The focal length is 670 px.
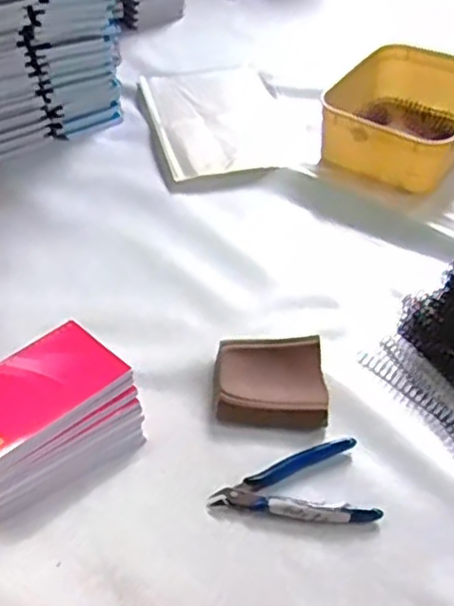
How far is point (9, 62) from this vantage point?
78.7 cm

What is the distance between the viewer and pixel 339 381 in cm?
57.5

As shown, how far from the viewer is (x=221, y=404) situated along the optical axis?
0.54 meters

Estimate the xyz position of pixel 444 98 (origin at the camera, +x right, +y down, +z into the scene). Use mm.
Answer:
(273, -252, 897)

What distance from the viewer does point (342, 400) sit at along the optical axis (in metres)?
0.56

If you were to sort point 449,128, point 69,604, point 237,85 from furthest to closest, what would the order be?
1. point 237,85
2. point 449,128
3. point 69,604

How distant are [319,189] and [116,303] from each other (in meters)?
0.28

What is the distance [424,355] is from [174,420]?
0.737ft

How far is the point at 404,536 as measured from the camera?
0.46 metres

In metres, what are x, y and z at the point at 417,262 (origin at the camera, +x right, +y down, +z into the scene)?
(0.187, -0.038, 0.681)

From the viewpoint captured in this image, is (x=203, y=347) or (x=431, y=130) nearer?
(x=203, y=347)

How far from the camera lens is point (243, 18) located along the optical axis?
4.164 ft

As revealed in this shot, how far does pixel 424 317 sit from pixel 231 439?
8.45 inches

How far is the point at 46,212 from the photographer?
0.76 meters

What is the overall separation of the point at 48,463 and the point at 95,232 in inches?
12.72

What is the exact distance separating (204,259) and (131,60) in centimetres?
47.9

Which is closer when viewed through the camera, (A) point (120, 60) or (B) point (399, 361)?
(B) point (399, 361)

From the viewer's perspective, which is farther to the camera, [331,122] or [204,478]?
[331,122]

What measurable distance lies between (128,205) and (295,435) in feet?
1.21

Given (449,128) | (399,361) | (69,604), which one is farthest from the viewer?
(449,128)

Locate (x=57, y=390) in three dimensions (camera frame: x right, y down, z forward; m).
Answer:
(-0.128, 0.067, 0.498)

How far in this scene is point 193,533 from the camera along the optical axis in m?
0.46

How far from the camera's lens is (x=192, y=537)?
0.46 metres
